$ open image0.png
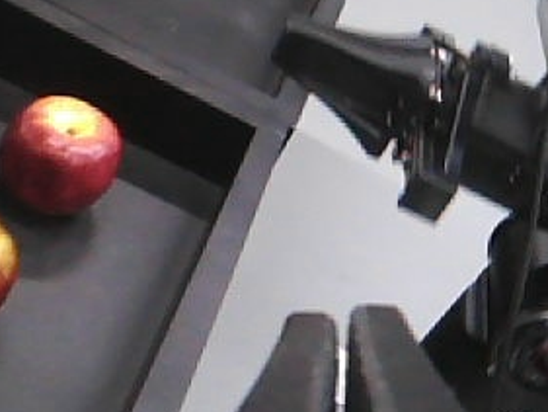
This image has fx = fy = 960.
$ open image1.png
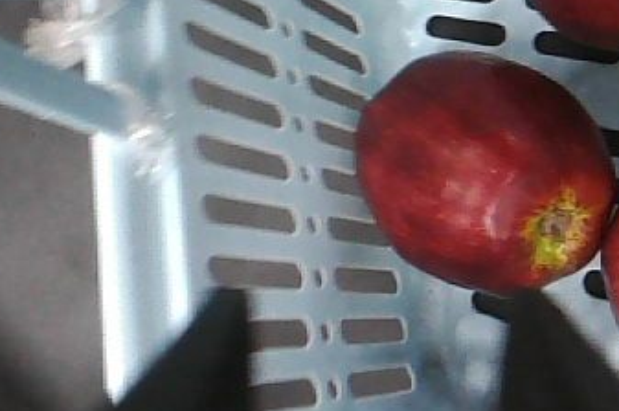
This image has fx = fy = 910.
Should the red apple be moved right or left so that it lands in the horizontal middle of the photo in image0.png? right
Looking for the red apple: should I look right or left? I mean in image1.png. right
